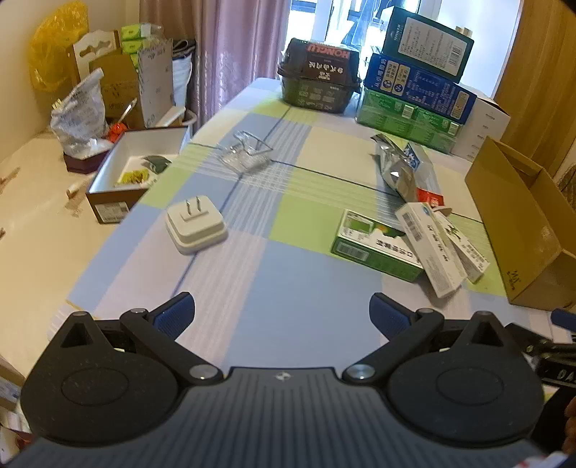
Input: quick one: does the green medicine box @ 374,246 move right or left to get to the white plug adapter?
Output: Left
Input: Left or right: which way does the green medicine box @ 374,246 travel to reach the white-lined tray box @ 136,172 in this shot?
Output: Left
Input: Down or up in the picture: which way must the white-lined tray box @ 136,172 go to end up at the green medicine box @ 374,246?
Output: Down
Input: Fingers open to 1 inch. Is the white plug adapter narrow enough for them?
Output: No
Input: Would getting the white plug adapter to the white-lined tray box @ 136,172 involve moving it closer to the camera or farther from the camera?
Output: Farther
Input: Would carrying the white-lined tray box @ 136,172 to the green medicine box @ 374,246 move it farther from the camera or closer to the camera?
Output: Closer
